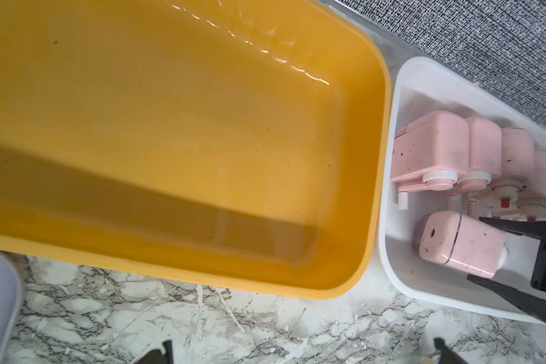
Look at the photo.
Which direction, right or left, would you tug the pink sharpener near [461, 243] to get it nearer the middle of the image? left
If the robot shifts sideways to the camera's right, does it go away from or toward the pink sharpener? toward
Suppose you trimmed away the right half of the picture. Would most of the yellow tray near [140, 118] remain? yes
